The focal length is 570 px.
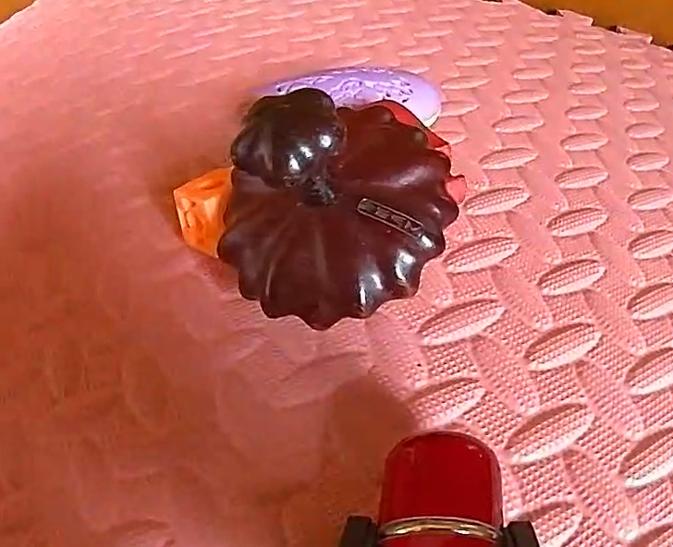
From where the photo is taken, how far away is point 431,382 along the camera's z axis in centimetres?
15.2

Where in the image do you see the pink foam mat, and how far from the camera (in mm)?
[79, 388], 154 mm

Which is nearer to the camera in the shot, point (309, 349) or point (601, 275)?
point (309, 349)

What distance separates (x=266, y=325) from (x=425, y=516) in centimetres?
8.3

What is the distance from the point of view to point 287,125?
0.115 meters

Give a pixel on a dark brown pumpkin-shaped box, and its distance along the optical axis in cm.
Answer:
(329, 221), 14.0 cm

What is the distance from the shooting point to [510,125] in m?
0.248

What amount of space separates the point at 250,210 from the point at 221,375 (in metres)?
0.046

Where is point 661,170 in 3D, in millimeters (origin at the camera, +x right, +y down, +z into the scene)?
(146, -54, 231)

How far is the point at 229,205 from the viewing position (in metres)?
0.161

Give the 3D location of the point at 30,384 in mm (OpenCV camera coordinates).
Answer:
(-96, 29, 156)

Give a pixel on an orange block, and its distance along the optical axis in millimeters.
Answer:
[201, 207], 170 millimeters

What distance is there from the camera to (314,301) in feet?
0.462

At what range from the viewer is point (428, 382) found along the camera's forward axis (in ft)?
0.502

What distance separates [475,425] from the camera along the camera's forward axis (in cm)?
14.3

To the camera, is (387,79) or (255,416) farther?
(387,79)

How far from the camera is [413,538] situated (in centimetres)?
9.9

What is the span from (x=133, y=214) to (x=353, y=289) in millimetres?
111

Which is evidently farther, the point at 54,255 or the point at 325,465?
the point at 54,255

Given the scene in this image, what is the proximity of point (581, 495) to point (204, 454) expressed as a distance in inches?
3.86
